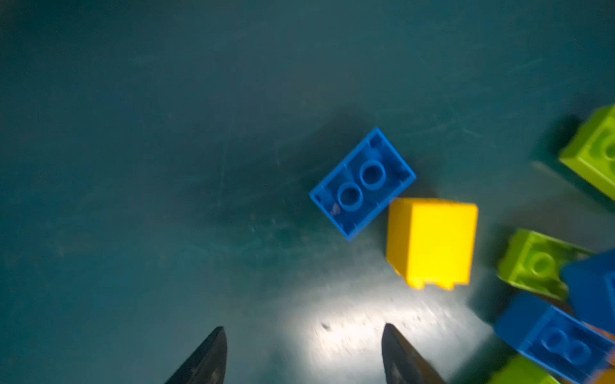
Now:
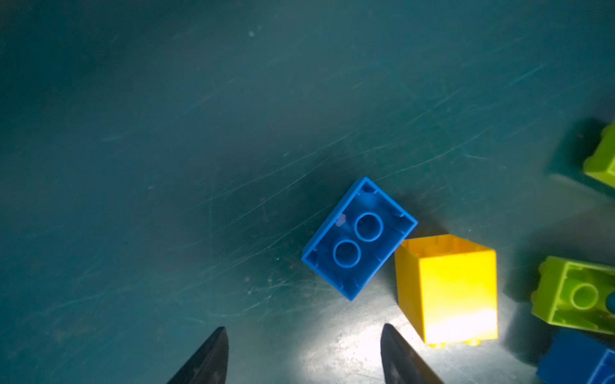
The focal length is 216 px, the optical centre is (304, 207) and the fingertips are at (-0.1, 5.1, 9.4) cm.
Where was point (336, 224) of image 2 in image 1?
[345, 170]
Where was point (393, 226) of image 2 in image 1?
[393, 178]
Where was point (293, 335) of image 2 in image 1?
[289, 275]
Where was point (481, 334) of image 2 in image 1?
[454, 277]
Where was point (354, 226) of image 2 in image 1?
[360, 174]
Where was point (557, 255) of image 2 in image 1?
[525, 228]
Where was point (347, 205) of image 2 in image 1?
[357, 154]
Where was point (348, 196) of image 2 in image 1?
[359, 145]
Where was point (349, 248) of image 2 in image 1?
[353, 195]
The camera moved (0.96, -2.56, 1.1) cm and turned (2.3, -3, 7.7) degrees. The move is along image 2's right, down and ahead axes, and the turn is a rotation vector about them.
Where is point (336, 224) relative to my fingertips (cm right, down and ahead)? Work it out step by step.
In image 1: (345, 170)
Lens distortion: small
With the camera's turn undone = (345, 170) rotated by (-2.3, 3, -7.7) degrees = (352, 173)
Parallax in y = 173 − 224 = -51 px
Pixels from centre = 173 − 207 = -34 px
Depth = (focal length × move down − pixels from centre × move ahead) ÷ parallax = (216 × (-2.56) − (-34) × 1.1) ÷ (-51) = (-552.96 − (-37.4)) ÷ (-51) = -515.56 ÷ (-51) = 10.1 cm
Right of the camera = (x − centre x) × depth ÷ focal length = (336 − 304) × 10.1 ÷ 216 = 1.5 cm
Down from the camera = (y − centre y) × depth ÷ focal length = (224 − 207) × 10.1 ÷ 216 = 0.8 cm
From the fingertips = (right, down, depth) − fingertips = (1.5, 0.8, 10.1) − (-0.1, 5.1, 9.4) = (1.6, -4.3, 0.7) cm
If I closed now, would that point be between the fingertips? no
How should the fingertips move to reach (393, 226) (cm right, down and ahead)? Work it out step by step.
In image 1: (393, 178)
Lens distortion: small
With the camera's turn undone = (393, 178) rotated by (-2.3, 3, -7.7) degrees = (402, 174)
Parallax in y = 174 − 226 = -52 px
Pixels from centre = 174 − 207 = -33 px
Depth = (focal length × move down − pixels from centre × move ahead) ÷ parallax = (216 × (-2.56) − (-33) × 1.1) ÷ (-52) = (-552.96 − (-36.3)) ÷ (-52) = -516.66 ÷ (-52) = 9.9 cm
Right of the camera = (x − centre x) × depth ÷ focal length = (393 − 304) × 9.9 ÷ 216 = 4.1 cm
Down from the camera = (y − centre y) × depth ÷ focal length = (226 − 207) × 9.9 ÷ 216 = 0.9 cm
From the fingertips = (right, down, depth) − fingertips = (4.1, 0.9, 9.9) − (-0.1, 5.1, 9.4) = (4.2, -4.2, 0.5) cm
If I closed now, would that point be between the fingertips? no
